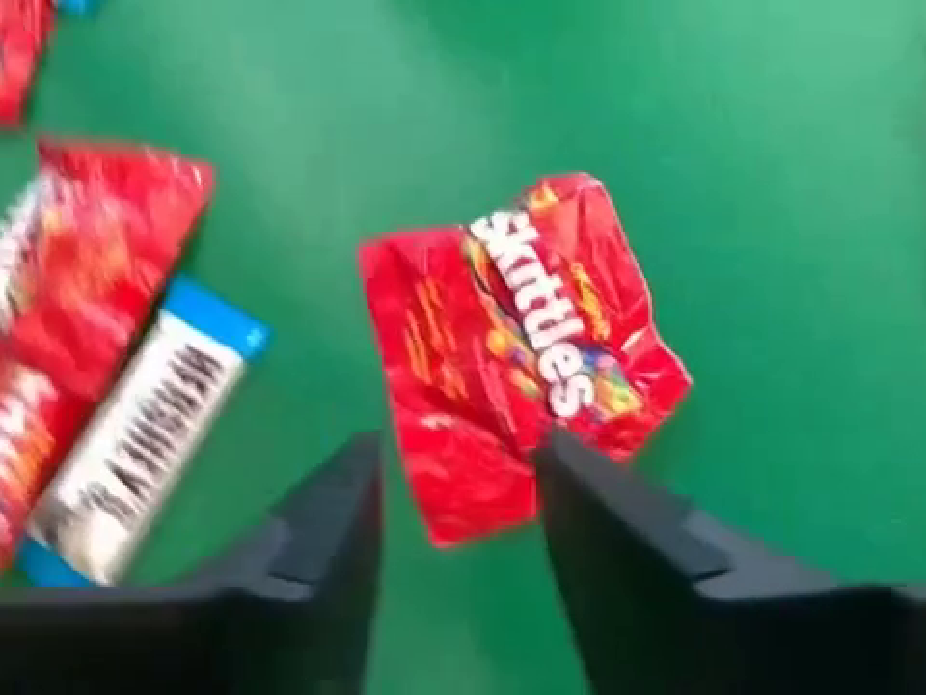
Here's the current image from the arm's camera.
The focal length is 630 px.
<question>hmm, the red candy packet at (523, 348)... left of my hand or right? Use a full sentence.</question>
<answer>From the hand's current position, the red candy packet at (523, 348) is to the right.</answer>
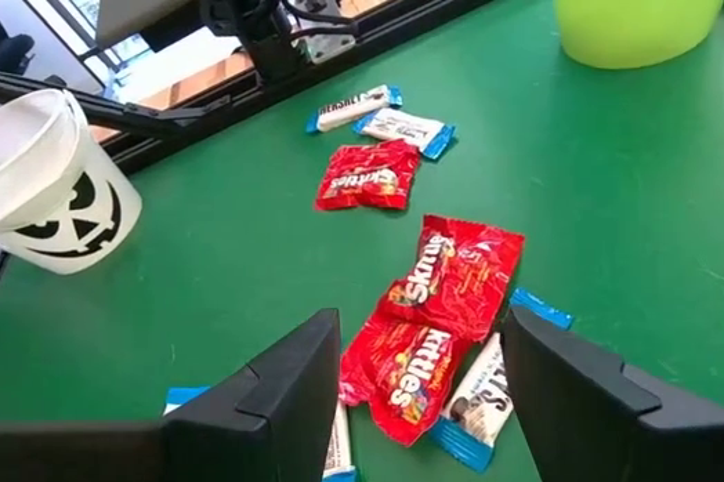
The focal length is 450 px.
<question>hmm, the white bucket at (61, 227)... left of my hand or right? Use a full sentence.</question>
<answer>From the hand's current position, the white bucket at (61, 227) is to the left.</answer>
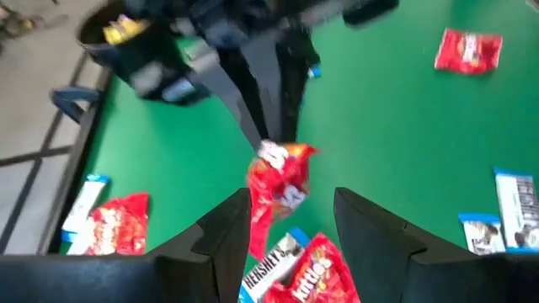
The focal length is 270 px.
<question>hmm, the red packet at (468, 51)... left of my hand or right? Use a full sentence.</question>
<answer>From the hand's current position, the red packet at (468, 51) is to the right.</answer>
